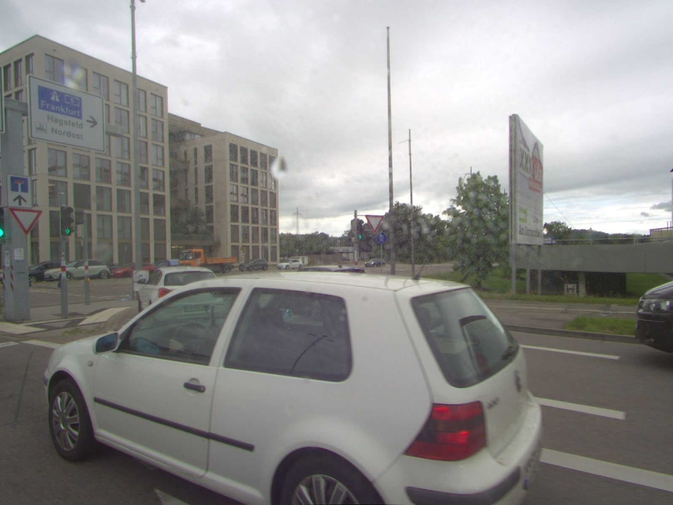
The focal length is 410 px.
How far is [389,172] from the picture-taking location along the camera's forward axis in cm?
1852

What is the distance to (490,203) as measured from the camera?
29.5 m

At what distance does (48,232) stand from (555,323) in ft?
183

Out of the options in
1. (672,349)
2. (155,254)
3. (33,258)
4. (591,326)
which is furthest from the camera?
(155,254)

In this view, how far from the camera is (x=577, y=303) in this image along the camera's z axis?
12.3 meters

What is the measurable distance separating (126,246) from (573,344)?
50.2 meters

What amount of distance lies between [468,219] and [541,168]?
1208 centimetres

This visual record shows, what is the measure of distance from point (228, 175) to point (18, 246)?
31980 millimetres

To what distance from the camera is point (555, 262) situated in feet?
70.3

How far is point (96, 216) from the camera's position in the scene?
54253 mm

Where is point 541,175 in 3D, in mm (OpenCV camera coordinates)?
(8699, -3125, 17278)

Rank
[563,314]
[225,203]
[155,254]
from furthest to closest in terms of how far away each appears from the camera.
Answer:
[225,203]
[155,254]
[563,314]

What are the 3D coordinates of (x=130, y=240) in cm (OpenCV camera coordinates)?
(-2842, -153, 5813)

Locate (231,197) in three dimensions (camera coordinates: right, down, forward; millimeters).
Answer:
(-18689, -9396, 74544)

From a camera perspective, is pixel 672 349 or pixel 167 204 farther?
pixel 167 204

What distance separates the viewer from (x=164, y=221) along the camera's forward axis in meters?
62.9

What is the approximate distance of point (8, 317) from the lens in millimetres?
12089

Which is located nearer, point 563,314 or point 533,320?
point 533,320

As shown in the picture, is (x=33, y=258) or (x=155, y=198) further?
(x=155, y=198)

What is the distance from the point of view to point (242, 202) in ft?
252

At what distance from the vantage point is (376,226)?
16.8 metres

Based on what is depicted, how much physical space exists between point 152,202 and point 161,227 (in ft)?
12.2

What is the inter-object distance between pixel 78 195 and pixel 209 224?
1002 inches
